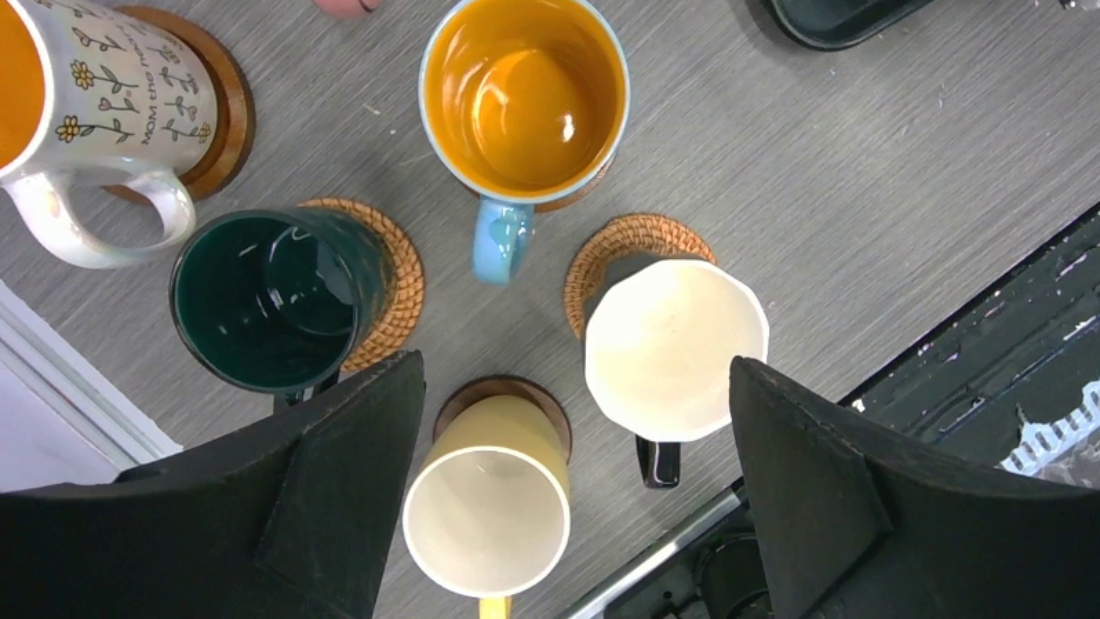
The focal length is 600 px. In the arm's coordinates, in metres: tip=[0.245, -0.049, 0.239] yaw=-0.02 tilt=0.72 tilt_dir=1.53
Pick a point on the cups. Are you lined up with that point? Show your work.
Cups: pixel (524, 88)
Where the gripper would land if it went straight down: (571, 266)
Gap right in the picture ≈ -0.027 m
Gap up in the picture ≈ 0.102 m
Picture right, in the arm's axes = (cos(yaw), sin(yaw)) = (cos(-0.02), sin(-0.02)) = (1.000, -0.020)
Picture up, in the arm's axes = (-sin(yaw), cos(yaw)) = (0.020, 1.000)
Move = gap right × picture right + gap up × picture up = -0.027 × (1.000, -0.020) + 0.102 × (0.020, 1.000) = (-0.025, 0.103) m
Target = tip + move = (0.245, -0.049) + (-0.025, 0.103) = (0.220, 0.054) m
Length of the move = √((-0.025)² + 0.103²) = 0.106 m
Lined up (within 0.02 m)? 0.106 ≥ 0.02, so no
